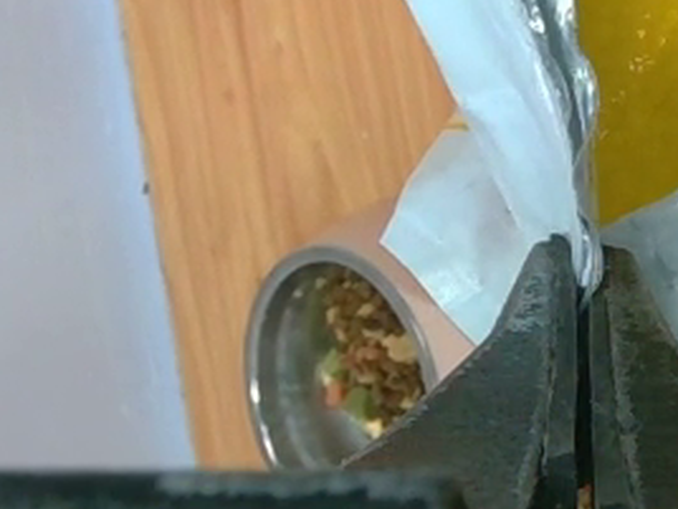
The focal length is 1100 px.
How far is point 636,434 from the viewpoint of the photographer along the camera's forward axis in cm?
8.3

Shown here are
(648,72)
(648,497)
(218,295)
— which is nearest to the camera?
(648,497)

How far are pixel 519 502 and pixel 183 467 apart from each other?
0.670 metres

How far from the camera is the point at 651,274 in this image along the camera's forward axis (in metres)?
0.152

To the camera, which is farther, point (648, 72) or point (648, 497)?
point (648, 72)

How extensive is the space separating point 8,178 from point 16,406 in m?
0.129

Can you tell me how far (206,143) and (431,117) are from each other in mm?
185

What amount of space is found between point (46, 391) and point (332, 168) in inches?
9.04

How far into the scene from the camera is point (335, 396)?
54.8cm

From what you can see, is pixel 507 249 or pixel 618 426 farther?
pixel 507 249

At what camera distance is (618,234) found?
15.2 centimetres

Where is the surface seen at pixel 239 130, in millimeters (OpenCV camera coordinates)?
(-52, -69, 629)

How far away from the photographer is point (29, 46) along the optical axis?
0.704m

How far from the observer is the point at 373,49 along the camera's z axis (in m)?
0.536

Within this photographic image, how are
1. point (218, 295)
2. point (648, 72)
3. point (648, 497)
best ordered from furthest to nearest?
point (218, 295), point (648, 72), point (648, 497)

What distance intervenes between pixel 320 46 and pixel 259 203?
0.101 meters

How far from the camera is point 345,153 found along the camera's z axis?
56.1 cm

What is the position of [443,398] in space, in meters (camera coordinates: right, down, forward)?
(0.009, 0.012, 0.094)

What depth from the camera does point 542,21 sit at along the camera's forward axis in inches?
4.73

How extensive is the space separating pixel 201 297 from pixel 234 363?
46mm

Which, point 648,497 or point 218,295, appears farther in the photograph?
point 218,295

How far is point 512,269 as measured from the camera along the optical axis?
6.44 inches

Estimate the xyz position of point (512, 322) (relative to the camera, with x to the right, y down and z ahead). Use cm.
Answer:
(1.8, 0.7, 11.2)
